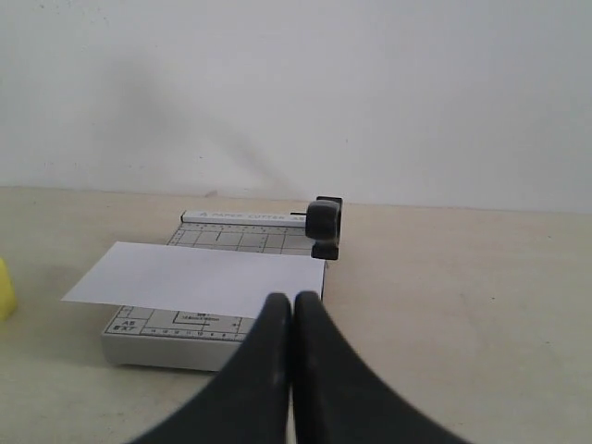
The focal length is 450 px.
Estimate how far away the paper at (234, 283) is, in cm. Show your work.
True size: about 24.1 cm
Opposite edges: (88, 272), (321, 290)
Size in the image = sqrt((321 - 88)^2 + (290 - 272)^2) = 234 px
Depth = focal length * true size / size in the image = 450 * 24.1 / 234 = 46.3 cm
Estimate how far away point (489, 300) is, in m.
0.485
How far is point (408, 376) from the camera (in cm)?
39.1
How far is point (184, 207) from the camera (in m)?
0.695
